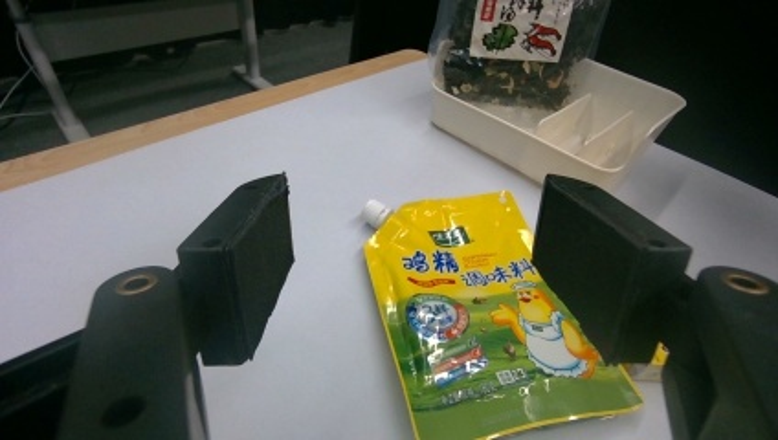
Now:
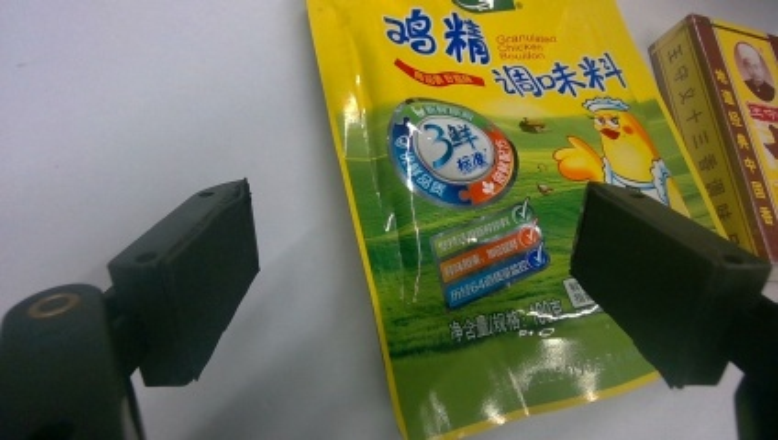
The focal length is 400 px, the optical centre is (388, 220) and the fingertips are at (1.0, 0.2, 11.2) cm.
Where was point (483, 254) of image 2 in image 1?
[454, 362]
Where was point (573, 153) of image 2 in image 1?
[500, 311]
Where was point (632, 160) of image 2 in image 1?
[537, 312]
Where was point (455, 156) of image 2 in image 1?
[438, 318]
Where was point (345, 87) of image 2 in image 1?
[385, 292]
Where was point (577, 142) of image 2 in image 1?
[503, 306]
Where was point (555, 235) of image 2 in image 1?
[490, 351]
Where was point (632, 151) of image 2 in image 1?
[537, 307]
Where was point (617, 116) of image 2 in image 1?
[530, 290]
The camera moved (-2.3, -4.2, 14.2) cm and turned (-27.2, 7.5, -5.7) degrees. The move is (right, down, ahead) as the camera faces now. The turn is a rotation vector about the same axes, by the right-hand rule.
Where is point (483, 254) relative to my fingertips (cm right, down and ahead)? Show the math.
Same point in image 1: (454, 362)
Lens distortion: small
With the camera's turn undone = (454, 362) rotated by (27.2, -7.5, 5.7) degrees = (394, 169)
Disparity in x = 394 - 483 = -89 px
Pixels from centre = 394 - 388 = 6 px
Depth = (focal length * move right - pixels from centre * move ahead) / disparity = (400 * (-2.3) - 6 * 14.2) / (-89) = (-920 - 85.2) / (-89) = -1005.2 / (-89) = 11.3 cm
Right of the camera = (x - centre x) * depth / focal length = (483 - 388) * 11.3 / 400 = 2.7 cm
Down from the camera = (y - centre y) * depth / focal length = (254 - 220) * 11.3 / 400 = 1.0 cm
From the fingertips = (right, down, depth) - fingertips = (2.7, 1.0, 11.3) - (1.0, 0.2, 11.2) = (1.7, 0.8, 0.1) cm
Would the fingertips close on that exact spot? yes
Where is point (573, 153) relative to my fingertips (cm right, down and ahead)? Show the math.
Same point in image 1: (500, 311)
Lens distortion: small
With the camera's turn undone = (500, 311) rotated by (27.2, -7.5, 5.7) degrees = (445, 126)
Disparity in x = 445 - 573 = -128 px
Pixels from centre = 445 - 388 = 57 px
Depth = (focal length * move right - pixels from centre * move ahead) / disparity = (400 * (-2.3) - 57 * 14.2) / (-128) = (-920 - 809.4) / (-128) = -1729.4 / (-128) = 13.5 cm
Right of the camera = (x - centre x) * depth / focal length = (573 - 388) * 13.5 / 400 = 6.2 cm
Down from the camera = (y - centre y) * depth / focal length = (153 - 220) * 13.5 / 400 = -2.3 cm
From the fingertips = (right, down, depth) - fingertips = (6.2, -2.3, 13.5) - (1.0, 0.2, 11.2) = (5.2, -2.5, 2.3) cm
Would the fingertips close on that exact spot? no
